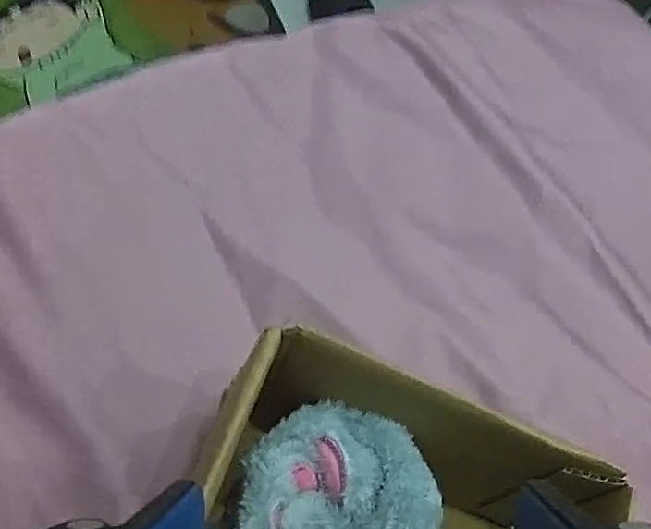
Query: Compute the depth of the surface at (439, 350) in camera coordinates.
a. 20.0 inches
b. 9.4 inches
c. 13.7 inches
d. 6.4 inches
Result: c
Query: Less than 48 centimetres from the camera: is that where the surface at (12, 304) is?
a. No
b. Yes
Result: b
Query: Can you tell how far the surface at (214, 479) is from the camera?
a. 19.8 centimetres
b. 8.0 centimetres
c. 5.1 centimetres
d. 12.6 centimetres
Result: a
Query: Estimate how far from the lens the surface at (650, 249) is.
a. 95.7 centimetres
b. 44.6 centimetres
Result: b
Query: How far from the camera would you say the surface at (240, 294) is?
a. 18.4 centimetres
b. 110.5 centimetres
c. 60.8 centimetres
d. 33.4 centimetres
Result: d
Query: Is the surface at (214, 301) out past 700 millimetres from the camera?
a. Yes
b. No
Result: b
